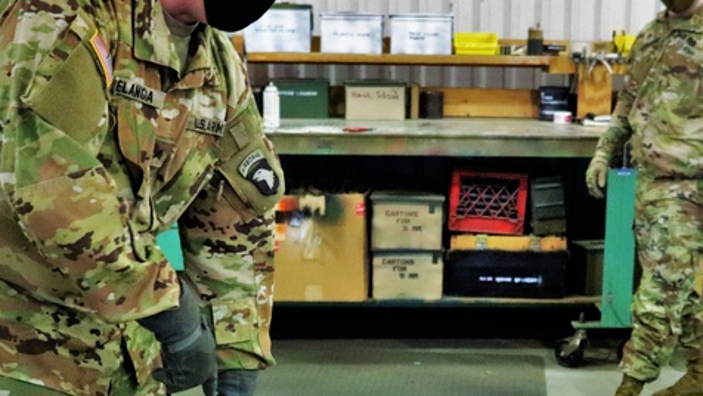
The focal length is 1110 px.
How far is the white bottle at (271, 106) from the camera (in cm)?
630.9
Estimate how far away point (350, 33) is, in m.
6.56
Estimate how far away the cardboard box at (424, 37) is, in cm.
657.8
